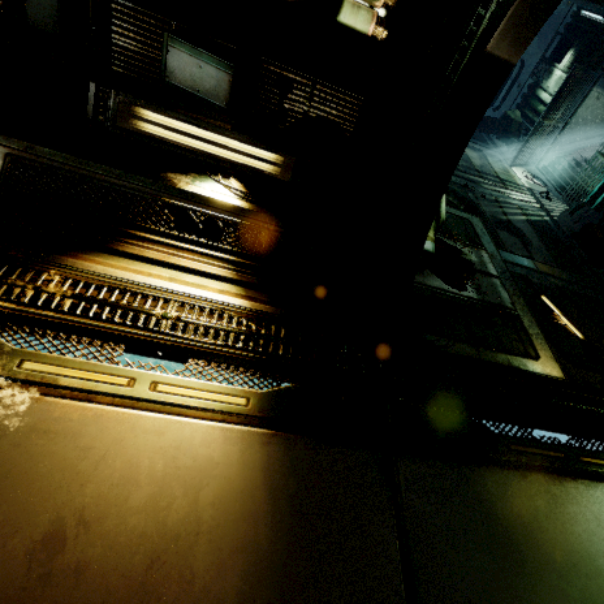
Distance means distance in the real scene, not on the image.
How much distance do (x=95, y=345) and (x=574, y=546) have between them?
3800 millimetres

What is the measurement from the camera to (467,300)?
4.88 meters

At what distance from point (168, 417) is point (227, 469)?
513 millimetres

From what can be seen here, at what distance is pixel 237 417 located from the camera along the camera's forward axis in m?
2.89

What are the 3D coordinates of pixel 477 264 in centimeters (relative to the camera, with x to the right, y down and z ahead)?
(246, -52, 562)

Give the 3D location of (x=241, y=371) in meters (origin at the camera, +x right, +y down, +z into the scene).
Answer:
(-0.45, 0.54, 3.27)

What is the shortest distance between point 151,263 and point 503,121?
15.2 metres

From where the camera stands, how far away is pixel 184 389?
9.49ft

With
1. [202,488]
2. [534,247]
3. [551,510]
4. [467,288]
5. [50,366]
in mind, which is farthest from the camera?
[534,247]

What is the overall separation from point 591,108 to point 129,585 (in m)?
16.1

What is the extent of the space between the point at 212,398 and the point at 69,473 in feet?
2.87

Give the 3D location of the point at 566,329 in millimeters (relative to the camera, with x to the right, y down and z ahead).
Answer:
(3841, 406, 5636)

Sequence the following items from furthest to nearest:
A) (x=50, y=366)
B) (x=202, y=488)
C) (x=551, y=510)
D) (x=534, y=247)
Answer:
(x=534, y=247), (x=551, y=510), (x=50, y=366), (x=202, y=488)

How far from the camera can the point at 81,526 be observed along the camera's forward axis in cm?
221

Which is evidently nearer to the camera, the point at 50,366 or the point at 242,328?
the point at 50,366

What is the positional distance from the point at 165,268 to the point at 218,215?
0.69 m

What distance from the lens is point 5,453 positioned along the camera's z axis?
2.38 m

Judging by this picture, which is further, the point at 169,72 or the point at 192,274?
the point at 169,72

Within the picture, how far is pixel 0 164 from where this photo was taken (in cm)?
369

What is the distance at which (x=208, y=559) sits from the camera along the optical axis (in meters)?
2.23

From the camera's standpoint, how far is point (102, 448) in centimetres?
252

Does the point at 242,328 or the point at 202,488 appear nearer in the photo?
the point at 202,488

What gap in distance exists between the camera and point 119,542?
2197mm
